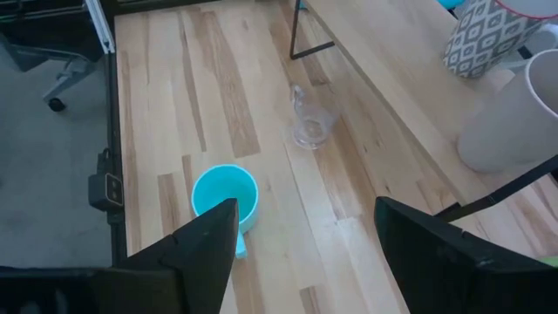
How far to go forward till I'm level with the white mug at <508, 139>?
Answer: 15.9 centimetres.
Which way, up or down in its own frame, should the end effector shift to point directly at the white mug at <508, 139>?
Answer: Down.
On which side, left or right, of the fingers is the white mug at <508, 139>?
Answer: Right.
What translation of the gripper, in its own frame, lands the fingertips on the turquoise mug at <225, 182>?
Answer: Left 8.9 centimetres / down 11.9 centimetres / forward 26.9 centimetres.
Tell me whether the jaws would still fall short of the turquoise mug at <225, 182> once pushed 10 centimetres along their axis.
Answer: Yes.
